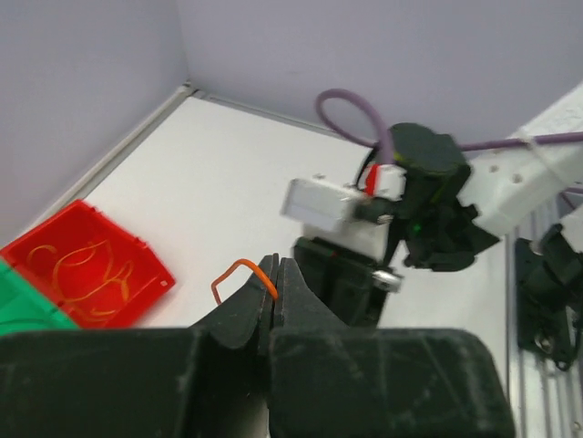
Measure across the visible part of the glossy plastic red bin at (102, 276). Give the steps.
Real size ≈ 18.3 cm
Edges: (42, 223), (144, 312)
Apparent size = √((144 − 42)² + (312 − 223)²) = 135 px
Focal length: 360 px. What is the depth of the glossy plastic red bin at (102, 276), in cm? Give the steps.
Distance from the camera = focal length × real size / apparent size = 360 × 18.3 / 135 = 48.8 cm
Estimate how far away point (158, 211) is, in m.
0.603
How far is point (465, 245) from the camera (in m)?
0.324
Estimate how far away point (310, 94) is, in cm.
78.0
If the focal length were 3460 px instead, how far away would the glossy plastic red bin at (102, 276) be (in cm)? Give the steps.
Distance from the camera = focal length × real size / apparent size = 3460 × 18.3 / 135 = 469.0 cm
